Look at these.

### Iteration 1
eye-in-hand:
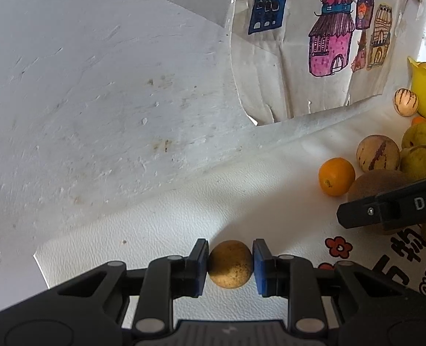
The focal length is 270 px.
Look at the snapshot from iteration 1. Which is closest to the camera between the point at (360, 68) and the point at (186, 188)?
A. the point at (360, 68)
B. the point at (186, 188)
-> B

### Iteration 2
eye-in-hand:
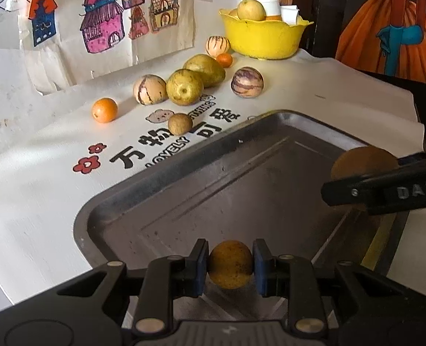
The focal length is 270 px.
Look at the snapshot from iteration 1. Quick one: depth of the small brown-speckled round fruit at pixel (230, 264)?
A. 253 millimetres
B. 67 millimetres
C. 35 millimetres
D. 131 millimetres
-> D

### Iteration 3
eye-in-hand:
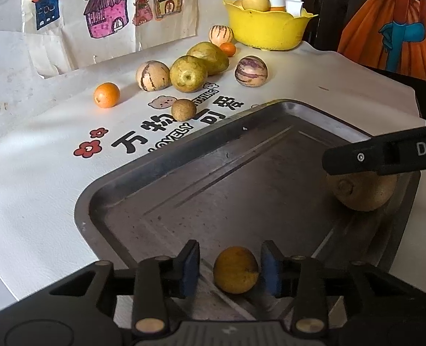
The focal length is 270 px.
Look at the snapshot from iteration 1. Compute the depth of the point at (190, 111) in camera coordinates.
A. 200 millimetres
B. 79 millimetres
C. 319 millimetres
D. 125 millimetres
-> A
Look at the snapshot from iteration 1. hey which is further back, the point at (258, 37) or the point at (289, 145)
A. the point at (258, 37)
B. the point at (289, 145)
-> B
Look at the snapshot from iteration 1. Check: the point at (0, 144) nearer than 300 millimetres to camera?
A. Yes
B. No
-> A
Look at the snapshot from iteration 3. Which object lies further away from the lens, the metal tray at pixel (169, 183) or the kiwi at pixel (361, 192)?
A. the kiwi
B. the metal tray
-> B
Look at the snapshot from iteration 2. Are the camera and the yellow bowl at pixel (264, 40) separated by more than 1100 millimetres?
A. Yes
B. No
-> B
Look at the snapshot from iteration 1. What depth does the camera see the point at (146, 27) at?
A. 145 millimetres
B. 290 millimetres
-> A
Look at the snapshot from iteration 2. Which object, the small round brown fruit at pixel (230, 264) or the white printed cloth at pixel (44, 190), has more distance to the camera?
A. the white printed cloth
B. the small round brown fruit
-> A
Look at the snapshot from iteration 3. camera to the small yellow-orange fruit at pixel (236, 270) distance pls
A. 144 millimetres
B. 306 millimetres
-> A
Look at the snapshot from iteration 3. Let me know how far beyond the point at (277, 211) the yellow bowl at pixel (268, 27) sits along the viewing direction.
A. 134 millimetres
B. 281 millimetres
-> B
